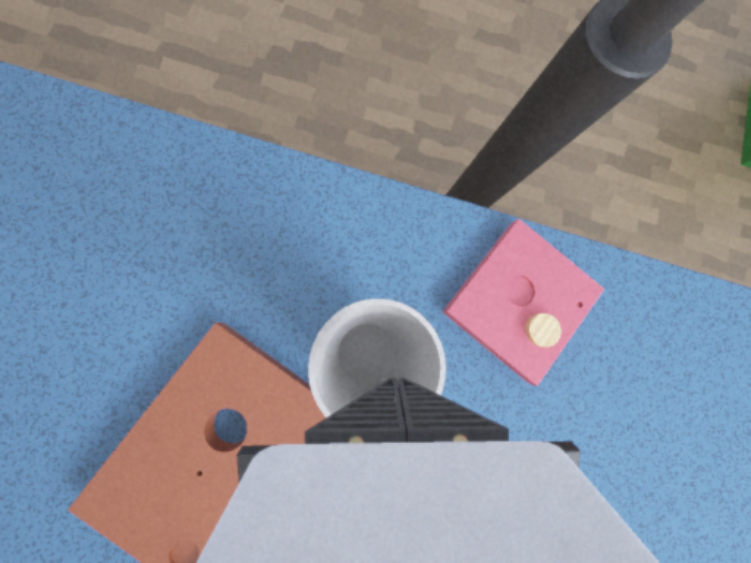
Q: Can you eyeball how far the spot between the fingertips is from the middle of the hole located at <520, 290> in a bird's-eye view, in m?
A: 0.137 metres
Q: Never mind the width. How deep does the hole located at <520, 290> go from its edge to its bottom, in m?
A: 0.005 metres
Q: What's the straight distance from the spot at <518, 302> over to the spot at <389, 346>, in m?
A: 0.118 metres
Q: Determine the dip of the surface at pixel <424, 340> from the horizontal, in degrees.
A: 82 degrees
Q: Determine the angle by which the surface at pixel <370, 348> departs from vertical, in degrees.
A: 90 degrees
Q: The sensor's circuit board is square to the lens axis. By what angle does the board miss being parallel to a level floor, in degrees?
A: 9 degrees
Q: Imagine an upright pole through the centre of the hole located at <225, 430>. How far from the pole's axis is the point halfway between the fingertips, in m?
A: 0.121 metres
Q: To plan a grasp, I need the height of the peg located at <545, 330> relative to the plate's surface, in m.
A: 0.007 metres
